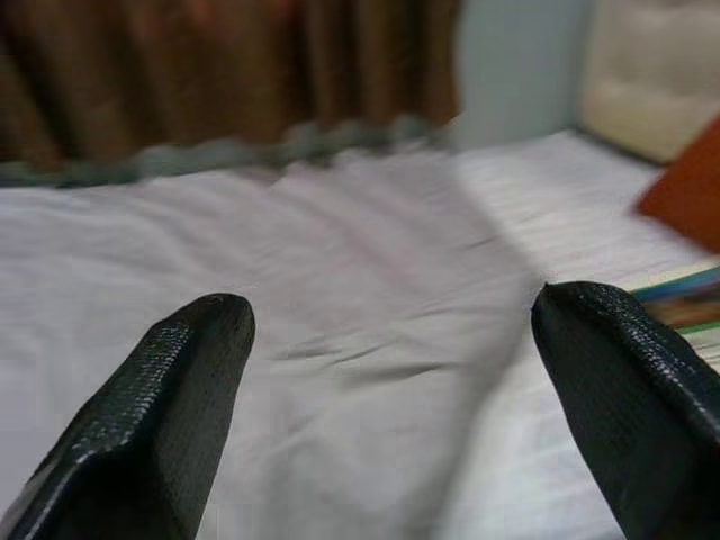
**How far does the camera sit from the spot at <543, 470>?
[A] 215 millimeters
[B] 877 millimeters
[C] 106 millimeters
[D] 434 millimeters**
[D] 434 millimeters

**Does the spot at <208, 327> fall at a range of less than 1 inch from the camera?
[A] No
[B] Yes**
[A] No

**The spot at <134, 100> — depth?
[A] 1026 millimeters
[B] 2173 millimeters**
[A] 1026 millimeters

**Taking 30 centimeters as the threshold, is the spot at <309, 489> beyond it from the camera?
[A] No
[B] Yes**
[B] Yes

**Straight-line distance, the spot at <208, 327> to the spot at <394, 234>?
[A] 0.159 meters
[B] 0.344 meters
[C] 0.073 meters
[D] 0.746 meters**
[D] 0.746 meters

